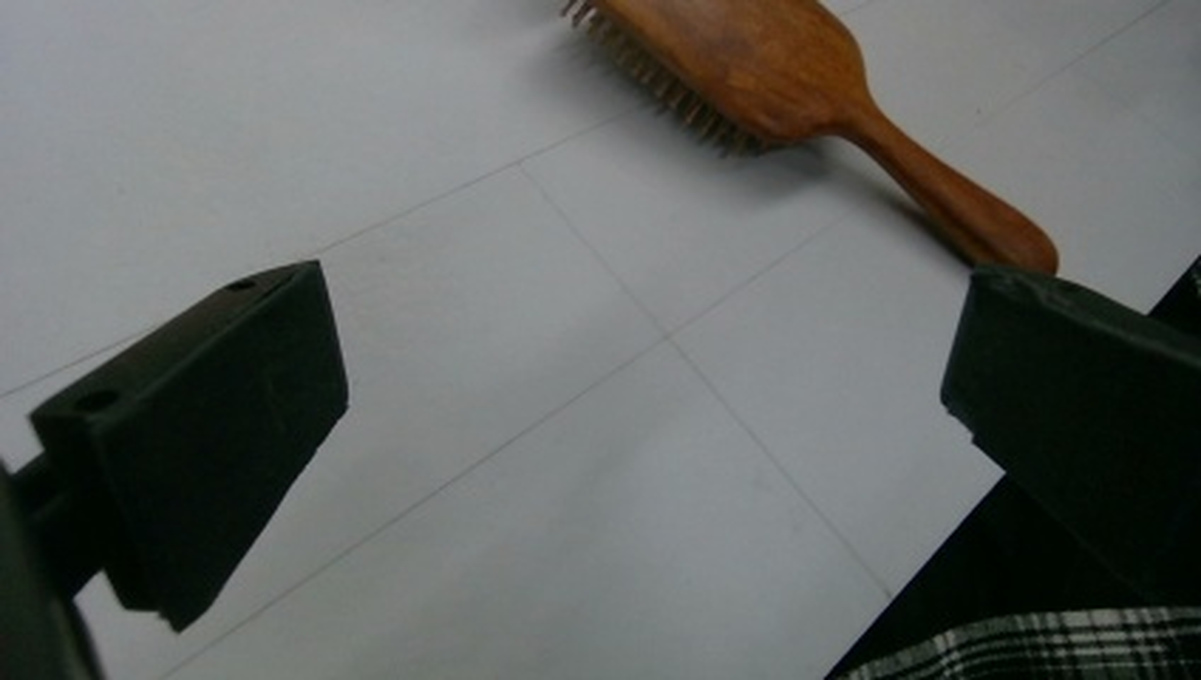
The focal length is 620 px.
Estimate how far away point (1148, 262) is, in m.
0.274
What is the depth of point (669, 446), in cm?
19.9
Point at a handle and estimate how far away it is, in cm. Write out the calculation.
Position in the image: (989, 233)
Edge pixels: (933, 220), (965, 177)
Apparent span = sqrt((965 - 933)^2 + (220 - 177)^2) = 54 px
Real span: about 2.2 cm
Depth = focal length * real span / apparent span = 620 * 2.2 / 54 = 25.3 cm
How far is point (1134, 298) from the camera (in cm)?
26.2
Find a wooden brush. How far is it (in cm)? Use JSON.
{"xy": [749, 63], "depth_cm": 23.1}
